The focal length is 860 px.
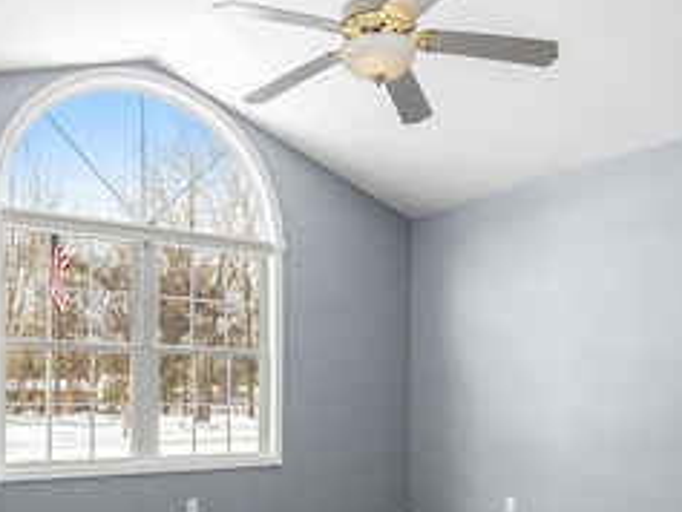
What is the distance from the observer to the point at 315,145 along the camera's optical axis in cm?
604

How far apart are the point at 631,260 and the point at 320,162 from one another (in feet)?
7.66

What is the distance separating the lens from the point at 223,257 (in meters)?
5.91

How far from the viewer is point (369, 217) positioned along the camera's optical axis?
6484 mm

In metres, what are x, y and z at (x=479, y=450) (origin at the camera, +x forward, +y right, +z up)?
(5.83, 0.97, -1.37)

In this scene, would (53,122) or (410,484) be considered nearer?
(53,122)

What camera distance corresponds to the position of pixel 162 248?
5692mm

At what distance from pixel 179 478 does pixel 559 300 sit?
8.77 ft

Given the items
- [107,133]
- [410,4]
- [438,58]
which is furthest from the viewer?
[107,133]

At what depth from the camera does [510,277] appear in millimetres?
5750

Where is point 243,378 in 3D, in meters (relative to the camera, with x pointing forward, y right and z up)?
(5.87, -0.68, -0.87)

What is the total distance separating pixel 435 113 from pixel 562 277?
1280 millimetres

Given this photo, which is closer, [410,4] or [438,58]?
[410,4]

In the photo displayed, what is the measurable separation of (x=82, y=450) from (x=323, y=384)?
1743mm

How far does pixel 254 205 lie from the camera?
6048mm

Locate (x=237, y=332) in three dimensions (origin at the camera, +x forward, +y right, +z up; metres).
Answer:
(5.89, -0.71, -0.55)

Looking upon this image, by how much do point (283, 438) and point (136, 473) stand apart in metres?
1.06

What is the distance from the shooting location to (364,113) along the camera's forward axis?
5397 millimetres

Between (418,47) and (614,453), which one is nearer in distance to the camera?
(418,47)

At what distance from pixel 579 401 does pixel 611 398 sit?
0.24 metres

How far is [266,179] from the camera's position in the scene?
6017mm

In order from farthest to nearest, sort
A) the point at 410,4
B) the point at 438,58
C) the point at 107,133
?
the point at 107,133 > the point at 438,58 > the point at 410,4

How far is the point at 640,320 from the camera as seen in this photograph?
15.9 feet
